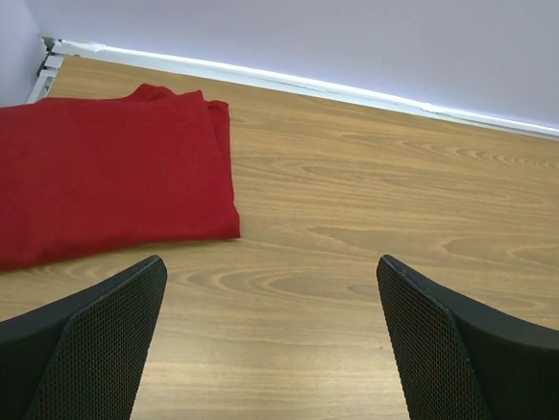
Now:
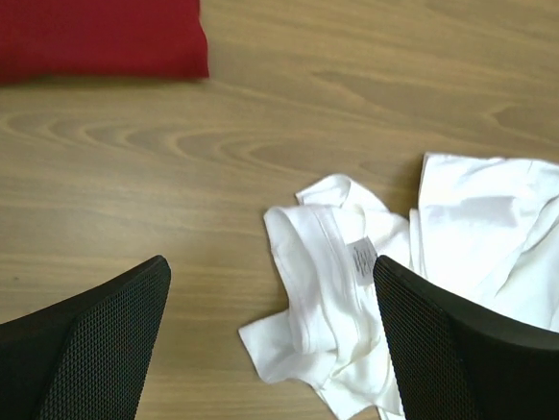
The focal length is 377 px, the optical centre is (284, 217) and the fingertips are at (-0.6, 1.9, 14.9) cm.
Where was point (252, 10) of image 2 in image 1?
[266, 194]
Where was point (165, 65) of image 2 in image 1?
[213, 232]
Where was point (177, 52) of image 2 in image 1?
[221, 224]
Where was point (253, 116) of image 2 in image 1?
[269, 260]
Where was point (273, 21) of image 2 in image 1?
[279, 199]
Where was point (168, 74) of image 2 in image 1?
[215, 237]
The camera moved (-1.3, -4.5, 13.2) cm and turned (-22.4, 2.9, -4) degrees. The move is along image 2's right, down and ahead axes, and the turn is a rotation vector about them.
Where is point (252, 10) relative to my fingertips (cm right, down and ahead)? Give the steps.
Same point in image 1: (266, 194)
Lens distortion: small, but there's too little parallax to triangulate reliably
Depth: about 30.8 cm
Right of the camera: about -2.7 cm
Down from the camera: about -17.1 cm
From the fingertips = (right, down, depth) - fingertips = (-2.7, -17.1, 30.8) - (-0.6, 1.9, 14.9) = (-2.1, -19.0, 15.9) cm
If I closed now, would that point be between the fingertips? no
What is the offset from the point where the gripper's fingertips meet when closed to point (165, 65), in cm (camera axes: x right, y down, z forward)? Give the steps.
Same point in image 1: (213, 232)
Lens distortion: small
With the camera's turn undone = (213, 232) rotated by (22.4, -2.9, 4) degrees = (192, 72)
Parallax in x = 192 - 165 = 27 px
Pixels from centre = 192 - 284 = -92 px
Depth = (focal length * move right - pixels from centre * move ahead) / parallax = (377 * (-1.3) - (-92) * 13.2) / 27 = (-490.1 - (-1214.4)) / 27 = 724.3 / 27 = 26.8 cm
Right of the camera = (x - centre x) * depth / focal length = (165 - 284) * 26.8 / 377 = -8.5 cm
Down from the camera = (y - centre y) * depth / focal length = (65 - 217) * 26.8 / 377 = -10.8 cm
From the fingertips = (right, down, depth) - fingertips = (-8.5, -10.8, 26.8) - (-0.6, 1.9, 14.9) = (-7.9, -12.7, 11.9) cm
If I closed now, would that point be between the fingertips? no
